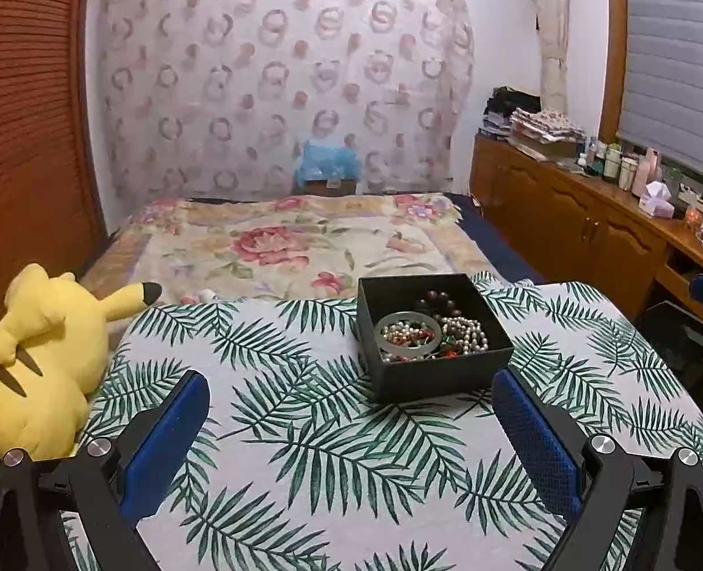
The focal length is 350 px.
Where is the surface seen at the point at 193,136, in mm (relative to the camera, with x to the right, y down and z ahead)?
(-942, -874, 1813)

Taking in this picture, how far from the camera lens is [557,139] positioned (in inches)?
56.75

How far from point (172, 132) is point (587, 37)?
8.368 feet

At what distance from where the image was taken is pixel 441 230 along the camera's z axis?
4.319ft

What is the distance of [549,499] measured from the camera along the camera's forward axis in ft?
0.215

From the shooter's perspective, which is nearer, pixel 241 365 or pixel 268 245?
pixel 241 365

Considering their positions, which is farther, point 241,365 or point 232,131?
point 232,131

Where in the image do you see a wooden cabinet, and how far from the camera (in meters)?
[582, 215], 1.313 meters

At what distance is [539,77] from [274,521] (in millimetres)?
2582

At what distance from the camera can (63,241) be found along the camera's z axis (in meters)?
0.854

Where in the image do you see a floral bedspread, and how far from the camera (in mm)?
[295, 244], 1173 mm

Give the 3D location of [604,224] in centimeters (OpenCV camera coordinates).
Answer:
(106.0, -24.7, 119.0)

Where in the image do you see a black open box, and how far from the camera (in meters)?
(438, 376), 0.299 meters

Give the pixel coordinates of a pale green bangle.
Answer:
(385, 336)

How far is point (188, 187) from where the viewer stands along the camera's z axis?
1.970 metres

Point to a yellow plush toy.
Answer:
[31,370]

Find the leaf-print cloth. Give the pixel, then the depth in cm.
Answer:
(323, 456), 26.6 cm

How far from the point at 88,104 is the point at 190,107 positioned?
72.7 centimetres

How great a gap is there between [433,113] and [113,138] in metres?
2.022

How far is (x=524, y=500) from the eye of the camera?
0.225 m

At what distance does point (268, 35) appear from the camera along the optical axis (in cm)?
158.8

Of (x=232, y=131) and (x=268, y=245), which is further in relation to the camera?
(x=232, y=131)

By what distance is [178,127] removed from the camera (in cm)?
176.1
